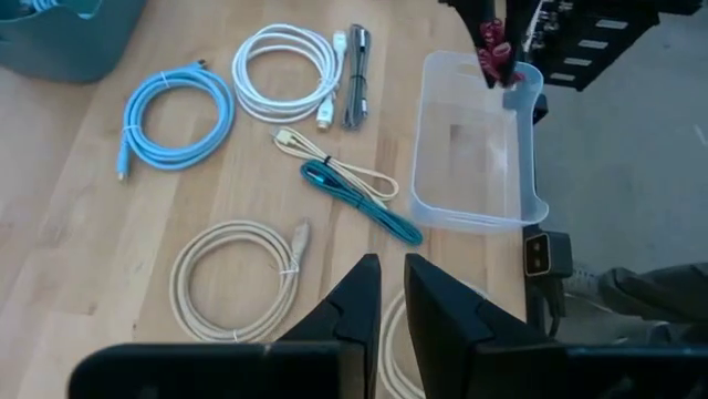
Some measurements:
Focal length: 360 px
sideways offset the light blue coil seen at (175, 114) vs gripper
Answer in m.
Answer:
Left 0.25 m
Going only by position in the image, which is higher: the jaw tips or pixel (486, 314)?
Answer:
The jaw tips
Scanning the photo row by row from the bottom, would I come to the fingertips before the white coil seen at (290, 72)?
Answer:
Yes
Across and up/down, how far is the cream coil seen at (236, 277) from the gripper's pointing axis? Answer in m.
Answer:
Left 0.14 m, then down 0.16 m
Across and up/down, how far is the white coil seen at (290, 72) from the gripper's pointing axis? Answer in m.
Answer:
Left 0.10 m, then up 0.06 m
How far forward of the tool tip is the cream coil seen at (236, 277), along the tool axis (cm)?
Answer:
~25 cm
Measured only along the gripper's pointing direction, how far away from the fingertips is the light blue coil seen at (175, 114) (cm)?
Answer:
~37 cm
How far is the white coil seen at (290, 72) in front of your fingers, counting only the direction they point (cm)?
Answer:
~42 cm
